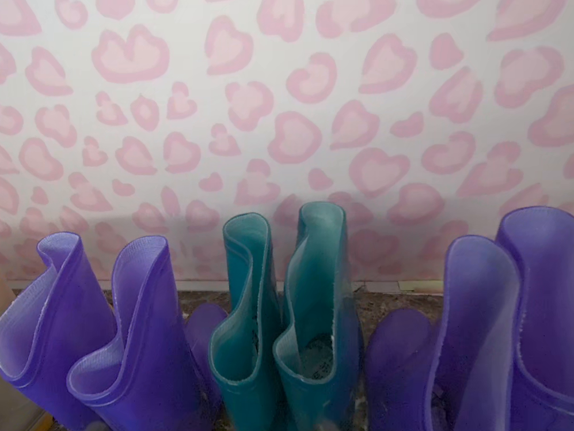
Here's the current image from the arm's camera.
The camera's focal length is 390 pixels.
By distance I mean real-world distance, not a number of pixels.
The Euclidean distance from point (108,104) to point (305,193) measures 30 centimetres.
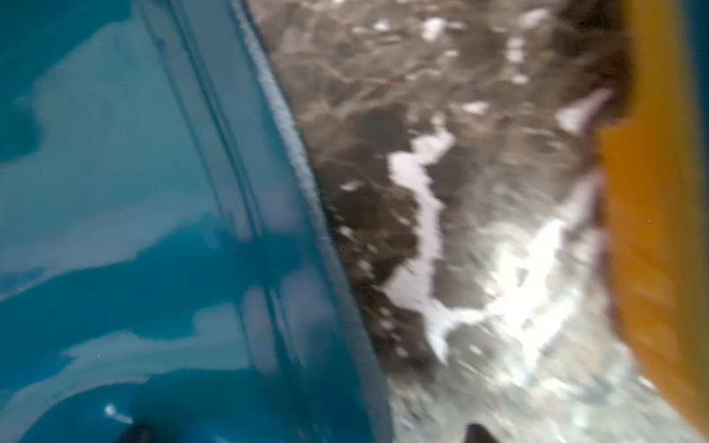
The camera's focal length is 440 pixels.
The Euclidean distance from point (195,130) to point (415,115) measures 5 centimetres.
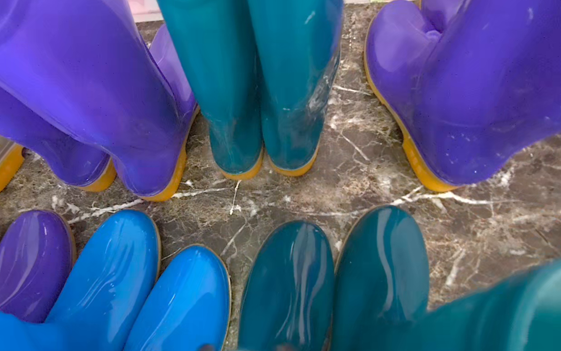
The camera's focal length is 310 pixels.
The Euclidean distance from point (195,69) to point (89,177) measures 25 centimetres.
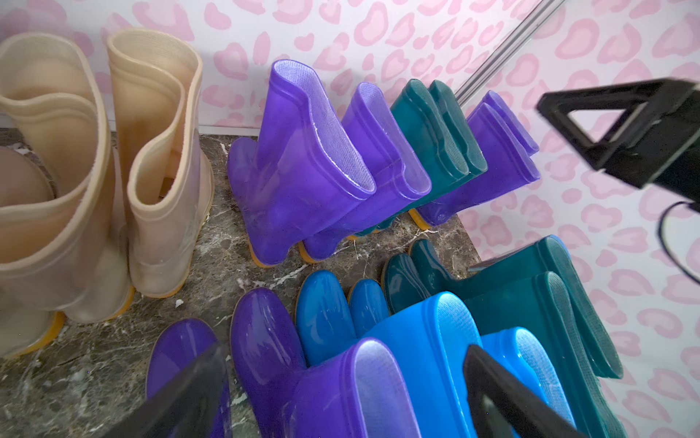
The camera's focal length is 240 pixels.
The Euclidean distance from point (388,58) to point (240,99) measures 33 centimetres.
